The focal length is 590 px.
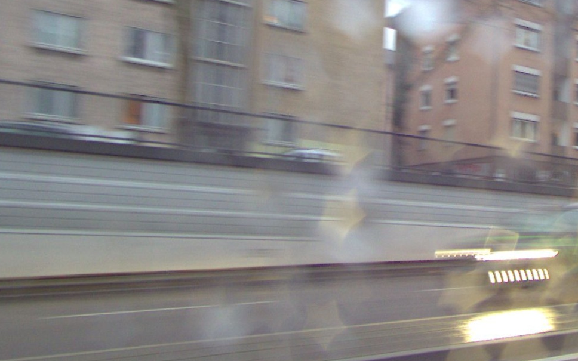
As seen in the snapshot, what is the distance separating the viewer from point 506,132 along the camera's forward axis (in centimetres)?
3385

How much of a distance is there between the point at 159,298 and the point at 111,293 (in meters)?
0.95

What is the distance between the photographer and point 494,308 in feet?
30.3

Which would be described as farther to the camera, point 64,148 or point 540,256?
point 64,148

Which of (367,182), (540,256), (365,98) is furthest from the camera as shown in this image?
(365,98)

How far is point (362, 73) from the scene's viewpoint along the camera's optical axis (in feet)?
100

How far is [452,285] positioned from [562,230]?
23.6 ft

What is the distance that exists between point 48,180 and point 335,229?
631cm

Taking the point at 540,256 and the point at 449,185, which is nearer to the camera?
the point at 540,256

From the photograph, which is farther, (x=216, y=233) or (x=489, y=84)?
(x=489, y=84)

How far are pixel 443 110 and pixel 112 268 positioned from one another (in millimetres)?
29851

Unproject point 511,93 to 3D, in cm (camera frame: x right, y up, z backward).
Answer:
(1339, 507, -3401)

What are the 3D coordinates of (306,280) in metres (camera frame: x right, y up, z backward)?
(0.44, -2.33, -14.33)

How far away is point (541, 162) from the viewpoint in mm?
34861

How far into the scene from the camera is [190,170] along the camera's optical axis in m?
13.5

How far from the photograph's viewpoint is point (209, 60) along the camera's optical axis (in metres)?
28.4

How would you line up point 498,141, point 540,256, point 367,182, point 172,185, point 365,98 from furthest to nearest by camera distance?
point 498,141, point 365,98, point 367,182, point 172,185, point 540,256

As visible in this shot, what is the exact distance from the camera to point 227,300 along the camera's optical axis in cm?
1361

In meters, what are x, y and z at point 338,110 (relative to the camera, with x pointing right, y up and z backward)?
(2.55, 3.43, -30.03)

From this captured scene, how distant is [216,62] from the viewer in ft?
92.0

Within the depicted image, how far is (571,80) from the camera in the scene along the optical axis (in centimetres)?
3579

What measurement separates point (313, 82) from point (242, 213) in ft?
55.1

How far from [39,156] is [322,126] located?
1861 cm
